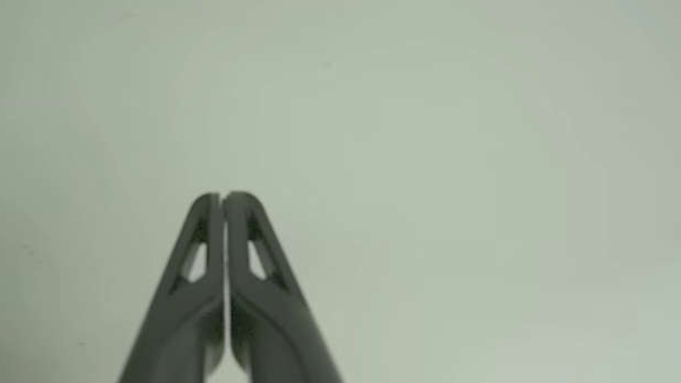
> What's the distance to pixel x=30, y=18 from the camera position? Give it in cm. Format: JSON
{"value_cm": 54.5}
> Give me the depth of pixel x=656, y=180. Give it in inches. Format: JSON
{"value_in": 31.5}
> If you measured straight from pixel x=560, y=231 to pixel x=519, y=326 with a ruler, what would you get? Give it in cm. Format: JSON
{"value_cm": 18.4}
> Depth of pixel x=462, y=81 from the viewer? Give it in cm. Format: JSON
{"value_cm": 68.6}
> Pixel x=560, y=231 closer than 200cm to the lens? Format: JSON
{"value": true}
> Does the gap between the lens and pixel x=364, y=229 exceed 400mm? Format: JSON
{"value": true}
